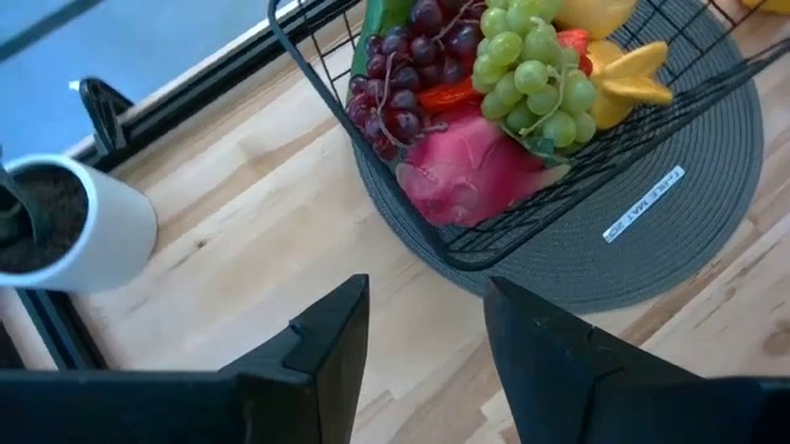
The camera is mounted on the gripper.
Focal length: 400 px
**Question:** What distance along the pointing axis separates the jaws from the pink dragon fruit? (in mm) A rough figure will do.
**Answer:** 166 mm.

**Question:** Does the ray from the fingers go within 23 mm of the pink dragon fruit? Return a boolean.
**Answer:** False

